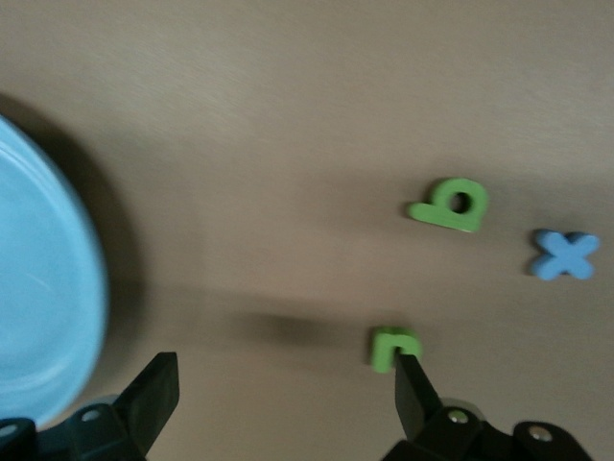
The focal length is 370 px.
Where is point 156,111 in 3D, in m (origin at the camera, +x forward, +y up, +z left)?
(0.182, 0.060, 0.075)

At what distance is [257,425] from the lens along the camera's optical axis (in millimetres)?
221

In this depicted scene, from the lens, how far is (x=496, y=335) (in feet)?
0.644

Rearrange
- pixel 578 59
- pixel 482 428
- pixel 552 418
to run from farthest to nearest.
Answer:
1. pixel 552 418
2. pixel 578 59
3. pixel 482 428

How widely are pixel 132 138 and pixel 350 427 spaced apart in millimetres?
199

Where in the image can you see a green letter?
[392,347]

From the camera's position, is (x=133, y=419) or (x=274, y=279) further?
(x=274, y=279)

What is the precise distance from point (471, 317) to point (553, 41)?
134 mm

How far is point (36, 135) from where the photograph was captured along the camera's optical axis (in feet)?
0.621

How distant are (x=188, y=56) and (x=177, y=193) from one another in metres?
0.066

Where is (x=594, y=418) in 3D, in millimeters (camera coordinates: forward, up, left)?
(203, -101, -156)

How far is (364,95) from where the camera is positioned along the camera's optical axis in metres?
0.173

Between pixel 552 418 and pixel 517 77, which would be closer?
pixel 517 77

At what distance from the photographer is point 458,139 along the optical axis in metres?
0.174

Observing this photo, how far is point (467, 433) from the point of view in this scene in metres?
0.098

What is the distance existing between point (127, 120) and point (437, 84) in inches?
5.95

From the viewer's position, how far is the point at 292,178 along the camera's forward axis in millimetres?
185

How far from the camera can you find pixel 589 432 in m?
0.205
